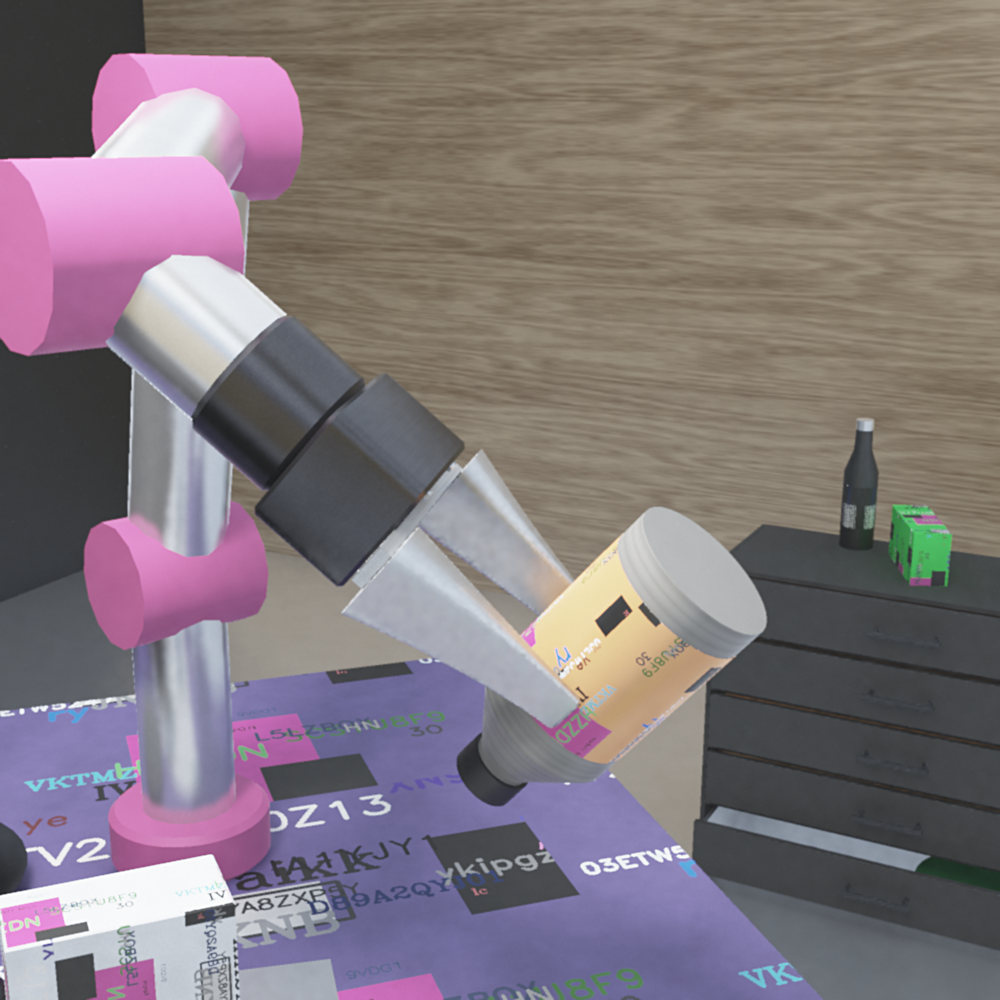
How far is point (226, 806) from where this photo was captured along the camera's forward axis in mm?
881

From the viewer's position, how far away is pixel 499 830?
0.933 meters

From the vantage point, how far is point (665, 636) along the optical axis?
540mm

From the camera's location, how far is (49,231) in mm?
523

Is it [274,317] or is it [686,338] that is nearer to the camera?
[274,317]

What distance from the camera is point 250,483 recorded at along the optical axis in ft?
14.126

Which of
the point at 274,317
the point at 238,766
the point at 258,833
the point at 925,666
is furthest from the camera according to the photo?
the point at 925,666

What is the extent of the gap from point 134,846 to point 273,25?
11.177 ft

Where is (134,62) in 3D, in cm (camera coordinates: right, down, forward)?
(-17.9, -21.5, 70.3)

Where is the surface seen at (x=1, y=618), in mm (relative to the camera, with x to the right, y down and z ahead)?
(-1311, 312, 3767)

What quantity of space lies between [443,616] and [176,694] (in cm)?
35.4

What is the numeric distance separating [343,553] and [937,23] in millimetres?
2941

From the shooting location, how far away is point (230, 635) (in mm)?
3658

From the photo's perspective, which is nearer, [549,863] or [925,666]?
[549,863]

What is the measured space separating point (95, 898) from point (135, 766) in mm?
508

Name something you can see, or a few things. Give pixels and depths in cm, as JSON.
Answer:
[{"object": "bottle", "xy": [619, 655], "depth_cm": 54.8}]

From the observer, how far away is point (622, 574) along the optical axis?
0.548m

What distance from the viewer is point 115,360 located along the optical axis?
4162 millimetres
